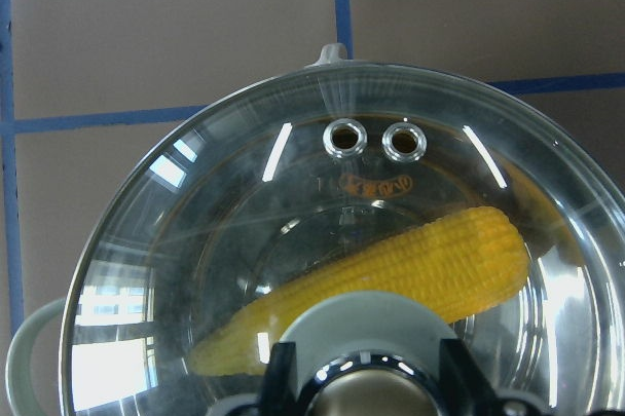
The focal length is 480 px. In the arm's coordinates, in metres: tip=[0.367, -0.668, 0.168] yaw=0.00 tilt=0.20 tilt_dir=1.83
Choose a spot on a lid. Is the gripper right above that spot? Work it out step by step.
Lid: pixel (321, 160)
Where the gripper would land: (367, 366)
Error right in the image ~ -0.021 m
Error up in the image ~ 0.084 m
Image right, in the arm's axes = (cos(yaw), sin(yaw)) = (cos(0.00), sin(0.00)) = (1.000, 0.000)
Image up, in the arm's axes = (-sin(yaw), cos(yaw)) = (0.000, 1.000)
Move = error right * image right + error up * image up = -0.021 * (1.000, 0.000) + 0.084 * (0.000, 1.000) = (-0.021, 0.084) m
Goal = tip + move = (0.367, -0.668) + (-0.021, 0.084) = (0.346, -0.584) m
Length of the move = sqrt((-0.021)**2 + 0.084**2) = 0.087 m
Lined up (within 0.02 m)? 0.087 >= 0.02, so no
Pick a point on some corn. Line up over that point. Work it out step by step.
Corn: pixel (460, 263)
Where the gripper would land: (367, 366)
Error right in the image ~ 0.045 m
Error up in the image ~ 0.030 m
Image right, in the arm's axes = (cos(yaw), sin(yaw)) = (cos(0.00), sin(0.00)) = (1.000, 0.000)
Image up, in the arm's axes = (-sin(yaw), cos(yaw)) = (0.000, 1.000)
Move = error right * image right + error up * image up = 0.045 * (1.000, 0.000) + 0.030 * (0.000, 1.000) = (0.045, 0.030) m
Goal = tip + move = (0.367, -0.668) + (0.045, 0.030) = (0.412, -0.638) m
Length of the move = sqrt(0.045**2 + 0.030**2) = 0.054 m
Lined up already (within 0.02 m)? 0.054 >= 0.02, so no
